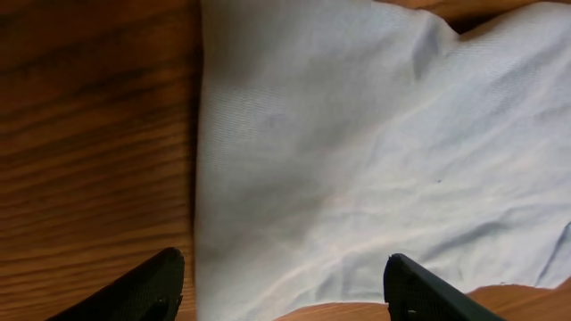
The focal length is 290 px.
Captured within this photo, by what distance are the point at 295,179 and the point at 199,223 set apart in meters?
0.057

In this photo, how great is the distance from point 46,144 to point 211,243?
8.7 centimetres

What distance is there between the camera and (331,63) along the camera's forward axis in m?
0.114

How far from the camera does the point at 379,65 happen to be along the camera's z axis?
0.379ft

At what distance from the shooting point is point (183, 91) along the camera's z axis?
0.120m

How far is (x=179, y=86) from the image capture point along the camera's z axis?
118 millimetres

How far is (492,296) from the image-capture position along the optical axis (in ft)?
0.850

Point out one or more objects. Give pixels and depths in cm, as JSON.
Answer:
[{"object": "cloth", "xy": [357, 160], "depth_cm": 13.5}]

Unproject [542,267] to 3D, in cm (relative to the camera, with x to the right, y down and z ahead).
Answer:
(17.7, 7.4, 19.9)

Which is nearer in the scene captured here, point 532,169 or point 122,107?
point 122,107

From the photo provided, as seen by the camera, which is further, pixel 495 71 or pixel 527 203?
pixel 527 203

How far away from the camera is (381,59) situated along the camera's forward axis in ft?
0.376

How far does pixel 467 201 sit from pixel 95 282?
20.9 cm

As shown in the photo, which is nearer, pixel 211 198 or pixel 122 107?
pixel 122 107

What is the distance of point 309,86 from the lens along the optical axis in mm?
118

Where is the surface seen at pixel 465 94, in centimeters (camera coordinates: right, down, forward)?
(7.9, -3.0, 12.6)

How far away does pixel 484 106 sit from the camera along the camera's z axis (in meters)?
0.131

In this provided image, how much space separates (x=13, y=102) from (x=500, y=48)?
0.195m
